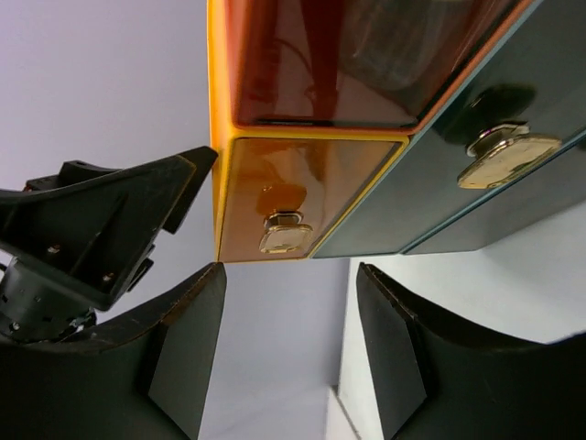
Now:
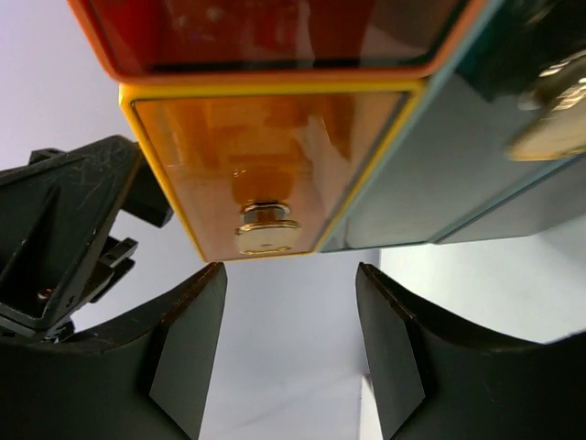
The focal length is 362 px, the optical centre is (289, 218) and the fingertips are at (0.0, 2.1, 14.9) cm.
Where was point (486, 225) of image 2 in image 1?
[442, 239]
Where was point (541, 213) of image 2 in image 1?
[482, 231]
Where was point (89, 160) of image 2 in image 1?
[154, 173]
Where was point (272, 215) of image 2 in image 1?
[290, 221]
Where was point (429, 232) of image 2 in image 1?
[399, 243]
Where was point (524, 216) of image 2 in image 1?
[470, 233]
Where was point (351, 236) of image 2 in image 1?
[339, 244]
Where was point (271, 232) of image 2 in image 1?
[290, 233]
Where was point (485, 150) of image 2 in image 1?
[445, 179]
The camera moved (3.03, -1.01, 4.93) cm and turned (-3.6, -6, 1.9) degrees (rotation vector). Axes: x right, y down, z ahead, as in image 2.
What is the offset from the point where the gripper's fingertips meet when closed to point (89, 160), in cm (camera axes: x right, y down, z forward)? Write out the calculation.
Same point in image 1: (154, 173)
Lens distortion: small
Corrected for the turn = (154, 173) rotated by (3.6, 6, -1.9) degrees = (193, 155)
Parallax in x = 193 - 89 = 104 px
Pixels from centre = 193 - 289 = -96 px
Depth = (focal length * move right - pixels from centre * move ahead) / parallax = (362 * 3.03 - (-96) * 4.93) / 104 = (1096.86 - (-473.28)) / 104 = 1570.14 / 104 = 15.1 cm
Right of the camera ~ -8.5 cm
Down from the camera ~ -2.4 cm
Offset = (right, down, depth) - fingertips = (-8.5, -2.4, 15.1) - (0.0, 2.1, 14.9) = (-8.5, -4.5, 0.2) cm
Would closing now pinch that exact spot? no
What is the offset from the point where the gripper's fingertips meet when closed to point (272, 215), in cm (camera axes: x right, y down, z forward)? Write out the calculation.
Same point in image 1: (290, 221)
Lens distortion: small
Corrected for the turn = (290, 221) rotated by (3.6, 6, -1.9) degrees = (328, 198)
Parallax in x = 328 - 272 = 56 px
Pixels from centre = 328 - 289 = 39 px
Depth = (focal length * move right - pixels from centre * move ahead) / parallax = (362 * 3.03 - 39 * 4.93) / 56 = (1096.86 - 192.27) / 56 = 904.59 / 56 = 16.2 cm
Right of the camera = (x - centre x) * depth / focal length = (272 - 289) * 16.2 / 362 = -0.8 cm
Down from the camera = (y - centre y) * depth / focal length = (215 - 218) * 16.2 / 362 = -0.1 cm
Offset = (right, down, depth) - fingertips = (-0.8, -0.1, 16.2) - (0.0, 2.1, 14.9) = (-0.8, -2.2, 1.3) cm
Would closing now pinch that exact spot? no
